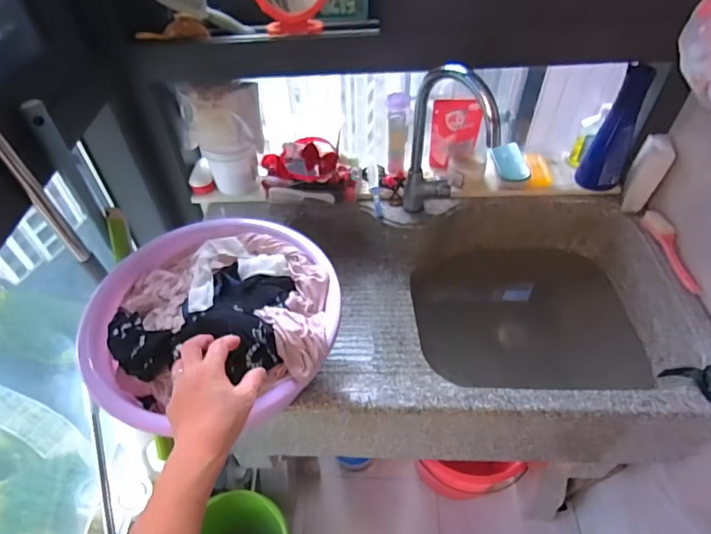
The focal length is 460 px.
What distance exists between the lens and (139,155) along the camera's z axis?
3.291 feet

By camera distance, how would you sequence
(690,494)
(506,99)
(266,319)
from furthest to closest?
(506,99) > (690,494) > (266,319)

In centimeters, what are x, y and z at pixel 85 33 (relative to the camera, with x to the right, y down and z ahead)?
(-47.3, -40.7, 80.8)

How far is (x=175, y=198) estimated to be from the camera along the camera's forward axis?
113.2cm

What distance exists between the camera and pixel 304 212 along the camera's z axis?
1.128 m

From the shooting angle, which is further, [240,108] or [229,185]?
[229,185]

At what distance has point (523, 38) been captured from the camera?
1.296 meters

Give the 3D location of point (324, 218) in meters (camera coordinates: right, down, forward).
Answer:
(-0.078, -0.117, 1.140)

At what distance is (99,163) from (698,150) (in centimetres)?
118.6

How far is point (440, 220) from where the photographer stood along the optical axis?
1047mm

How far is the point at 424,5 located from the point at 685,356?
31.34 inches

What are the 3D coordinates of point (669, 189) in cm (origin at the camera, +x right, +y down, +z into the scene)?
(63.3, -15.4, 98.1)

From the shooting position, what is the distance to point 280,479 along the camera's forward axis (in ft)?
4.260

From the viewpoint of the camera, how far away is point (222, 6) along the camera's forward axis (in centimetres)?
88.0

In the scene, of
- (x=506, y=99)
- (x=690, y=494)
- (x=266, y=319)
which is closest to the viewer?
(x=266, y=319)

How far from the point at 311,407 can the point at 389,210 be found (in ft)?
1.655

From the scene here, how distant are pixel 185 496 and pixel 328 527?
1.112 metres

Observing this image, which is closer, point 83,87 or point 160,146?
point 83,87

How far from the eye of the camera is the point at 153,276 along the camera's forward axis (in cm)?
77.1

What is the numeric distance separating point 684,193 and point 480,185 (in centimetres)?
38.7

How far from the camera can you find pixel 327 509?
137.0 cm

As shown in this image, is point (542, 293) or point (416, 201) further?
point (542, 293)

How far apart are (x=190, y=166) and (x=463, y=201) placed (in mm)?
655
